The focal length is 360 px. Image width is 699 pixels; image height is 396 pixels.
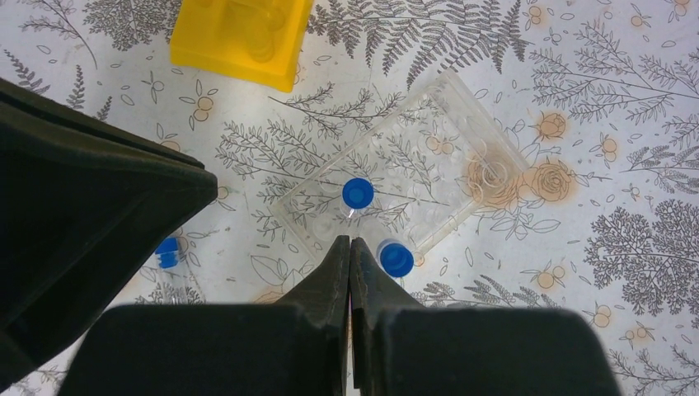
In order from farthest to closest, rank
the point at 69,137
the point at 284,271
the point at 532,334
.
1. the point at 284,271
2. the point at 69,137
3. the point at 532,334

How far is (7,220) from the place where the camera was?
2.98 inches

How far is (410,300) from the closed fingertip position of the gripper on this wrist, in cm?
6.9

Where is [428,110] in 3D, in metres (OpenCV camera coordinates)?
(0.051, -0.061, 0.240)

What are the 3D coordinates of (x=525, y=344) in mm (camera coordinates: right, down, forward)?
(15, 13, 31)

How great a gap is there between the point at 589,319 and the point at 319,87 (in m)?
0.240

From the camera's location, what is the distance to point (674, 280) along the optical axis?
0.247m

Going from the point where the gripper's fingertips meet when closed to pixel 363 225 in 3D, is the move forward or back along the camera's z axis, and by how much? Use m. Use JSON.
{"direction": "forward", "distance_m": 0.081}

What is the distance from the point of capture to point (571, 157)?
0.247 meters

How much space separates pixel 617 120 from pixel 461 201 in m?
0.132

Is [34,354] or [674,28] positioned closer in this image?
[34,354]

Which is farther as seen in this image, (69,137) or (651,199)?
(651,199)

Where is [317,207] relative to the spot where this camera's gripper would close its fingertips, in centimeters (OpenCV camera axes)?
(-2.2, -1.5, 7.9)

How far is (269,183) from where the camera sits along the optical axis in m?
0.228

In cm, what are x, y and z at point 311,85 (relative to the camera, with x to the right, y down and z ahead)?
(-2.7, -7.7, 23.5)

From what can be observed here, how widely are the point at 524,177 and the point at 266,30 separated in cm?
19.1

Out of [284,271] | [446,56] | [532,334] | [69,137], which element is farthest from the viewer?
[446,56]

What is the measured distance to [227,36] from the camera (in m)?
0.217

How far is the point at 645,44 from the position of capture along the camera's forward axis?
259 millimetres

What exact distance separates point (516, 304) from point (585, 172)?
10.5 cm

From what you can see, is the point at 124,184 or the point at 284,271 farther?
the point at 284,271

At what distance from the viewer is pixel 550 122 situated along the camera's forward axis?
24.8 cm

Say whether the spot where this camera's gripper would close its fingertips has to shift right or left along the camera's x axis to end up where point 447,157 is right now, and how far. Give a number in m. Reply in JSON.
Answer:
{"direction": "right", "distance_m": 0.064}

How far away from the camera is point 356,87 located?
0.237 meters

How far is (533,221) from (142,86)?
27.2 cm

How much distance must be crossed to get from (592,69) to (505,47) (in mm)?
66

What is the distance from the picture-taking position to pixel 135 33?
0.746ft
